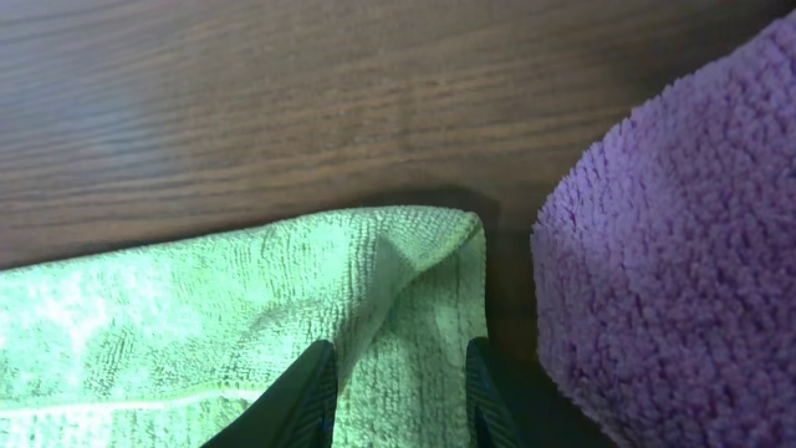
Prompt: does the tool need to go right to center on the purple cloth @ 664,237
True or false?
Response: True

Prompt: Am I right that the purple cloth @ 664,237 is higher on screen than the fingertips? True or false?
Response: True

